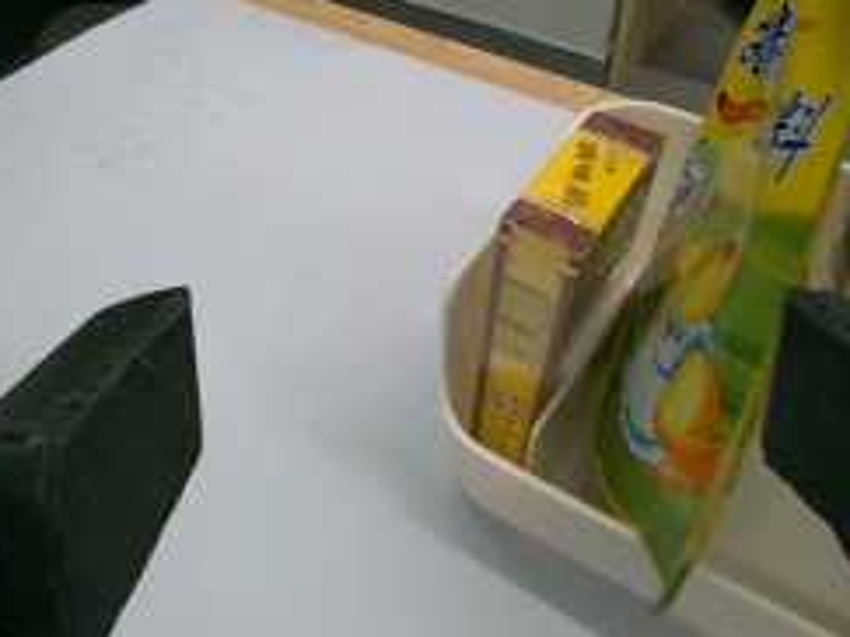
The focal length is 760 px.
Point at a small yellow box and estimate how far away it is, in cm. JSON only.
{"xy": [571, 218], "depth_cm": 19.2}
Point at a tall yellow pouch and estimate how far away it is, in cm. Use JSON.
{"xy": [694, 337], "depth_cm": 18.1}
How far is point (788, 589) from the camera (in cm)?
24.8
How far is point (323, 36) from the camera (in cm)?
50.0
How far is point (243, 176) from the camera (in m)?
0.40
